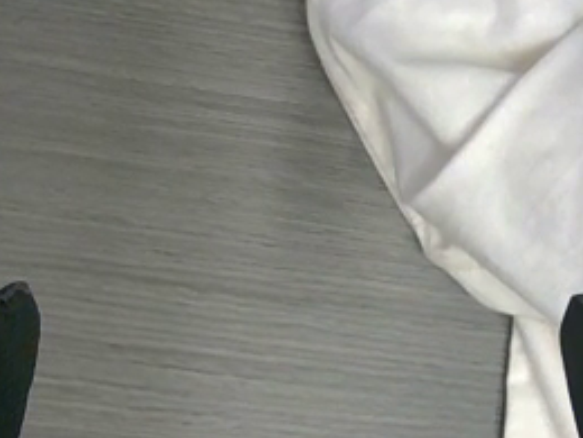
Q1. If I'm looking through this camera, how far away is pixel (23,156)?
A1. About 31.3 cm.

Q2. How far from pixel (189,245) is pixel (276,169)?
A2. About 4.2 cm.

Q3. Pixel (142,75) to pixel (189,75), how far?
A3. About 1.6 cm.

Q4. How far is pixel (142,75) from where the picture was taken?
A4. About 31.3 cm.

